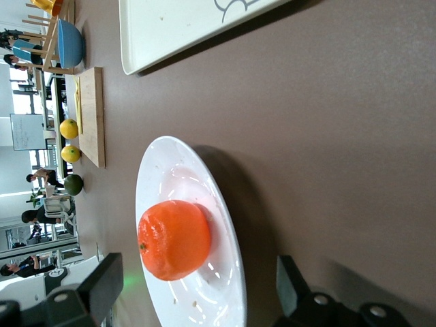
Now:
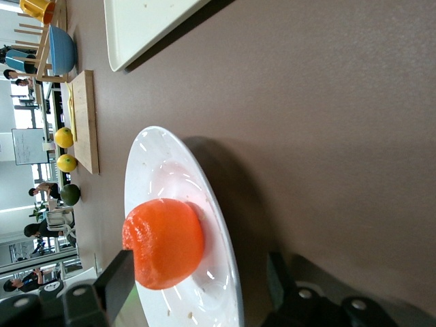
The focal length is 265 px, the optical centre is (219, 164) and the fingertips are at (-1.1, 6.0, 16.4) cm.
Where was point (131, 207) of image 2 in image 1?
[144, 206]
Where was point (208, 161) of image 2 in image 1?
[217, 168]
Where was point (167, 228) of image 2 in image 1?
[179, 228]
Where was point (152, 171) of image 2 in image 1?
[163, 173]
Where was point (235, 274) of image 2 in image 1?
[240, 269]
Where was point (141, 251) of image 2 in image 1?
[156, 247]
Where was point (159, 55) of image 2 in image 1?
[173, 66]
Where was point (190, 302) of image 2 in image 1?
[194, 292]
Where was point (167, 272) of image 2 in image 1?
[179, 266]
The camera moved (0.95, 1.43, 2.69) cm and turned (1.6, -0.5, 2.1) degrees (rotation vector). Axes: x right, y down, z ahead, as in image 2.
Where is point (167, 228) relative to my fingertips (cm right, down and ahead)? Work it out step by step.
Same point in image 1: (179, 228)
Lens distortion: small
Corrected for the turn = (179, 228) rotated by (-1.6, 0.5, -2.1) degrees = (184, 237)
Disparity in x = 184 − 167 = 17 px
Pixels from centre = 184 − 219 = -35 px
Depth = (focal length × move right − pixels from centre × move ahead) ÷ disparity = (265 × 0.95 − (-35) × 2.69) ÷ 17 = (251.75 − (-94.15)) ÷ 17 = 345.9 ÷ 17 = 20.3 cm
Right of the camera = (x − centre x) × depth ÷ focal length = (167 − 219) × 20.3 ÷ 265 = -4.0 cm
Down from the camera = (y − centre y) × depth ÷ focal length = (228 − 164) × 20.3 ÷ 265 = 4.9 cm
Offset = (right, down, depth) − fingertips = (-4.0, 4.9, 20.3) − (-1.1, 6.0, 16.4) = (-2.9, -1.1, 3.9) cm
Between the fingers? no
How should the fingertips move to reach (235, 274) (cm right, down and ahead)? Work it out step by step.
Same point in image 1: (240, 269)
Lens distortion: small
Corrected for the turn = (240, 269) rotated by (-1.6, 0.5, -2.1) degrees = (247, 277)
Disparity in x = 247 − 235 = 12 px
Pixels from centre = 247 − 219 = 28 px
Depth = (focal length × move right − pixels from centre × move ahead) ÷ disparity = (265 × 0.95 − 28 × 2.69) ÷ 12 = (251.75 − 75.32) ÷ 12 = 176.43 ÷ 12 = 14.7 cm
Right of the camera = (x − centre x) × depth ÷ focal length = (235 − 219) × 14.7 ÷ 265 = 0.9 cm
Down from the camera = (y − centre y) × depth ÷ focal length = (274 − 164) × 14.7 ÷ 265 = 6.1 cm
Offset = (right, down, depth) − fingertips = (0.9, 6.1, 14.7) − (-1.1, 6.0, 16.4) = (2.0, 0.1, -1.7) cm
Between the fingers? yes
